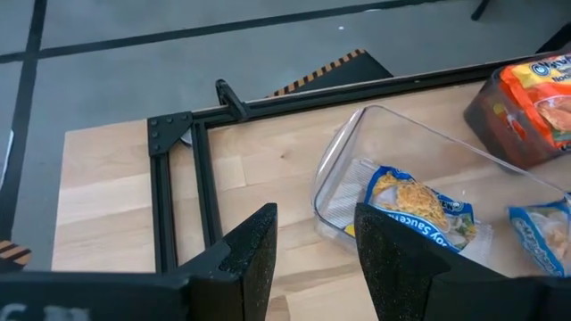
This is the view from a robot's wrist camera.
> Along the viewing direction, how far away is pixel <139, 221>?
35.1 cm
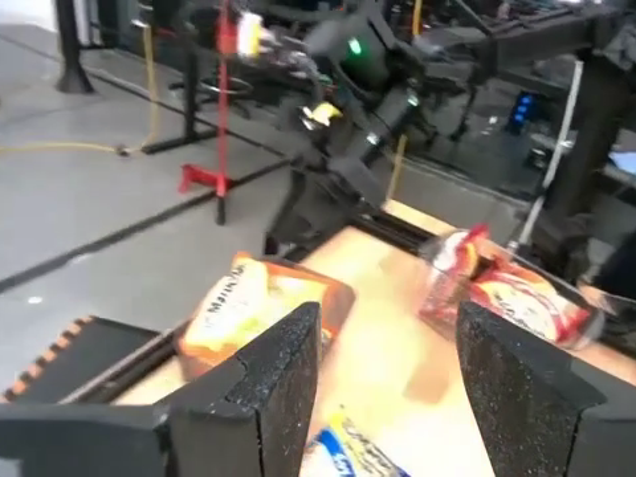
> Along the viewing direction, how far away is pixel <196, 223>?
225.7 cm
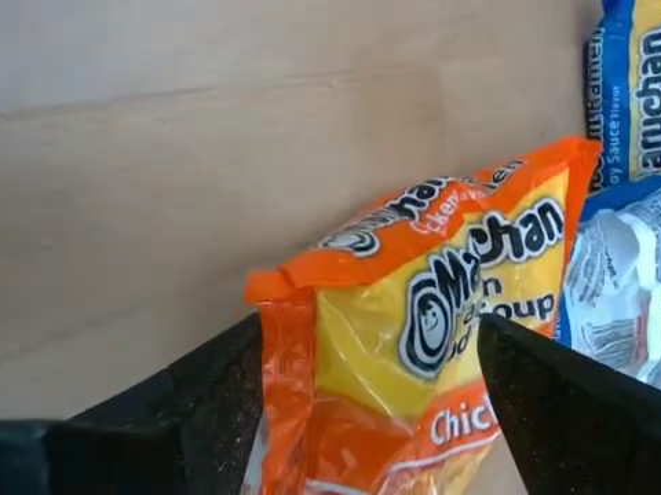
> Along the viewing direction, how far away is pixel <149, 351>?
10.6 cm
